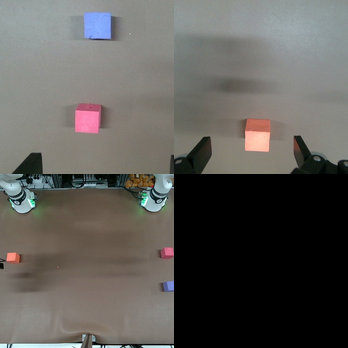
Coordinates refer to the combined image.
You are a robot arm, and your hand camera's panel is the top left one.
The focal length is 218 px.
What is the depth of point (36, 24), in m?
0.558
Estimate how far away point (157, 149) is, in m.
0.632
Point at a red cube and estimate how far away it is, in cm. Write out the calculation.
Location: (88, 118)
Edge pixels: (87, 133), (88, 104)
Apparent span = √((88 − 87)² + (133 − 104)²) = 29 px
Physical span ≈ 7.7 cm
Depth = focal length × physical span ÷ apparent span = 218 × 7.7 ÷ 29 = 57.9 cm
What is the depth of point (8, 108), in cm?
60.3
